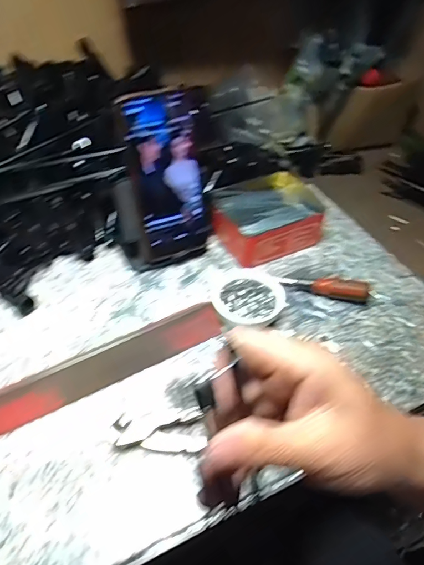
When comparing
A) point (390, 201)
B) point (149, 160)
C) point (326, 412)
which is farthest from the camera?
point (390, 201)

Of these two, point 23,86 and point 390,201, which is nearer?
point 23,86

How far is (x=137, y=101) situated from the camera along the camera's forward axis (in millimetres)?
457

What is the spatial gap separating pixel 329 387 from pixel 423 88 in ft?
3.15

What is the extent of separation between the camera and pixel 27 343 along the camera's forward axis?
44.0cm

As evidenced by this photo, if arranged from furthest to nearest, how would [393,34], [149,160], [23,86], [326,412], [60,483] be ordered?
[393,34], [23,86], [149,160], [60,483], [326,412]

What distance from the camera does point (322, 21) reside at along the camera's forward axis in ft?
2.45

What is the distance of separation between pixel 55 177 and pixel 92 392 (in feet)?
0.88

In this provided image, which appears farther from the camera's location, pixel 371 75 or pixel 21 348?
pixel 371 75

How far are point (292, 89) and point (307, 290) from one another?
41.5 cm

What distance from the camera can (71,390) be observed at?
397 mm

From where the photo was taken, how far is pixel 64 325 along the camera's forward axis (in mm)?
458

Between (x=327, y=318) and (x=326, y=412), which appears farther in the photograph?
(x=327, y=318)

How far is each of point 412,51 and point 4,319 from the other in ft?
3.04

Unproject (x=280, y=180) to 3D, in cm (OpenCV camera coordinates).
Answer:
(9.1, -13.2, 61.2)

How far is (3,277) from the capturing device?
46.7 centimetres

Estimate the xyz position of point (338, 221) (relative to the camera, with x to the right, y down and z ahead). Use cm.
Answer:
(17.2, -7.8, 61.5)

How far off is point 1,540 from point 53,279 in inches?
11.38

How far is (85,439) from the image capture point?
36.6 cm

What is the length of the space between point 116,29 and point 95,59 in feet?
0.16

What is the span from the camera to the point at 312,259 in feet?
1.83

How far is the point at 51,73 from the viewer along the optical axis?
24.10 inches

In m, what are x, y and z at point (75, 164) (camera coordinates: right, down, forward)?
(-0.162, -0.136, 0.534)
